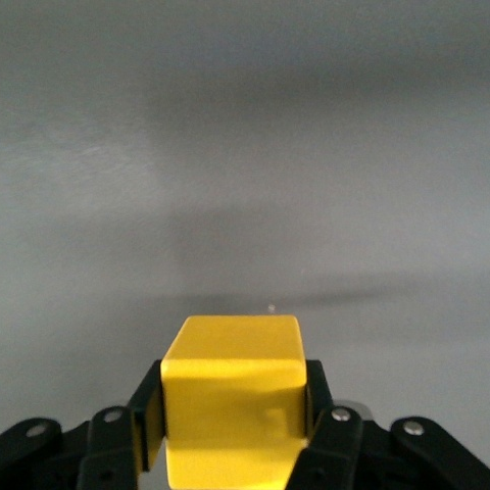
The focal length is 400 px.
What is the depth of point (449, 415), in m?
0.287
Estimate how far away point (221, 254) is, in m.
0.265
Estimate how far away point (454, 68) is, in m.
0.231
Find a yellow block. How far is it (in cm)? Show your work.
Location: (233, 370)
Edges: (164, 402), (304, 402)
Size in the image = 304 - 164 = 140 px
Physical size ≈ 4.5 cm
Distance from the camera = focal length × physical size / size in the image = 400 × 4.5 / 140 = 12.9 cm
